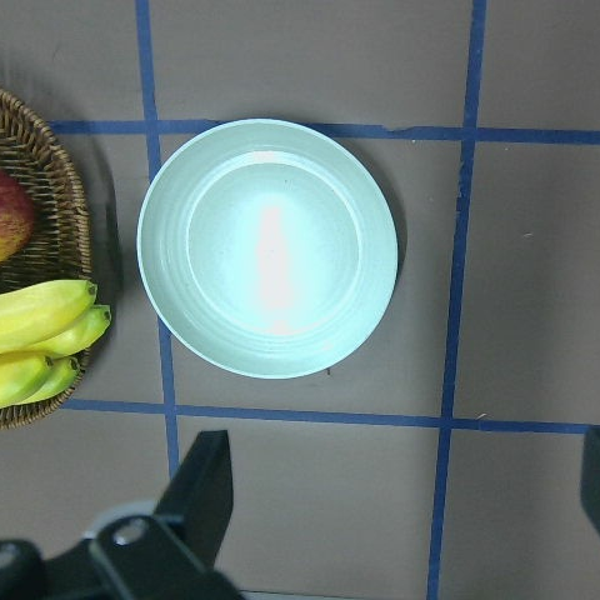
(1) Find the true width of the plate.
Solution: 0.195m.
(2) What's the z-distance of the plate from the camera?
Solution: 0.457m.
